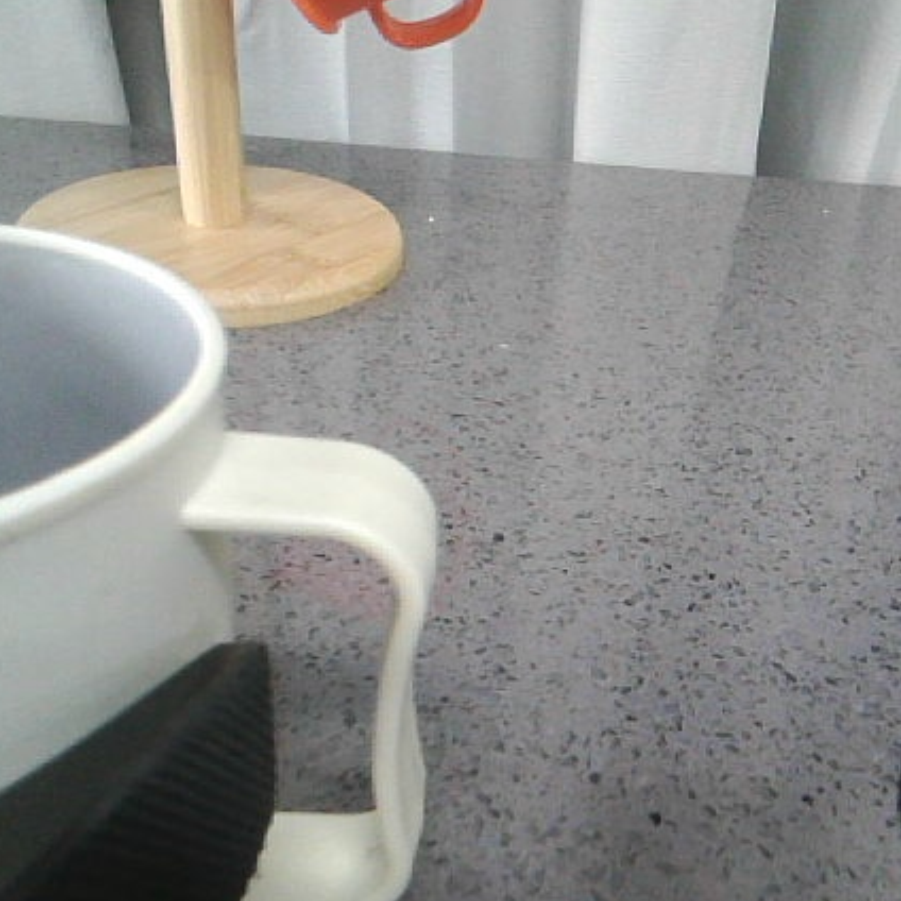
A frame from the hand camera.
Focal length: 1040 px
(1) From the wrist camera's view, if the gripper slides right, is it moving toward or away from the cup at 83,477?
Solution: away from
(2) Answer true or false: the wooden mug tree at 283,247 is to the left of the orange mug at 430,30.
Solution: true
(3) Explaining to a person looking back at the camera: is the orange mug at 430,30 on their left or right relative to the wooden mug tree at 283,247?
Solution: left
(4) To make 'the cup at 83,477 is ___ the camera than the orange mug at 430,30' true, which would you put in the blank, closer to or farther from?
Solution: closer to
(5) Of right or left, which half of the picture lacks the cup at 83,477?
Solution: right
